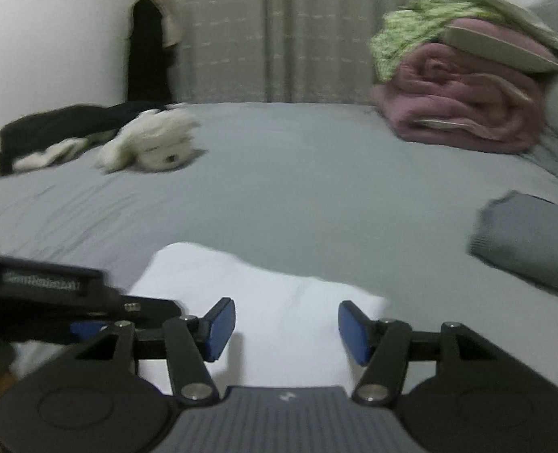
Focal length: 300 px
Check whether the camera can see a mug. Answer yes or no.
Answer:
No.
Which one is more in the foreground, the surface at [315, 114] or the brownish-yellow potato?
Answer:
I can't tell, because I don't see any brownish-yellow potato.
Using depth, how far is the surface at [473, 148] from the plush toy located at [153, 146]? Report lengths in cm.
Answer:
That's roughly 79.4 cm.
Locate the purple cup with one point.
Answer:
This image doesn't seem to have a purple cup in it.
